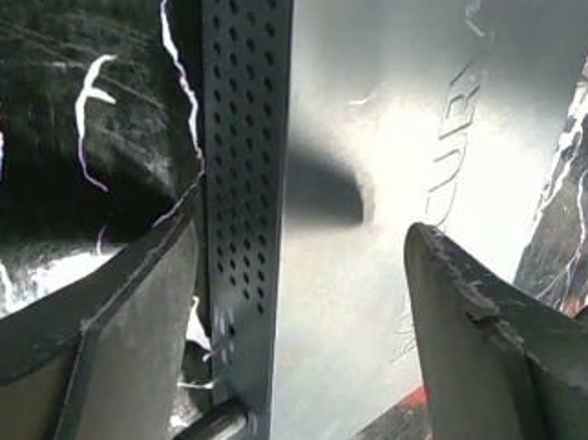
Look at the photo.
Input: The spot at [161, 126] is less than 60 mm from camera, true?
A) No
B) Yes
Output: A
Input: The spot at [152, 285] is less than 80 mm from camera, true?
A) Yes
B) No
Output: B
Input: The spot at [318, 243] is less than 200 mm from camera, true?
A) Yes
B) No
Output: A
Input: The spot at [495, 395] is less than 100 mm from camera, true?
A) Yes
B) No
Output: A
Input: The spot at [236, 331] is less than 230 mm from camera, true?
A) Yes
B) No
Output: A
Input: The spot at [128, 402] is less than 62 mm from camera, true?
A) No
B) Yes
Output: A
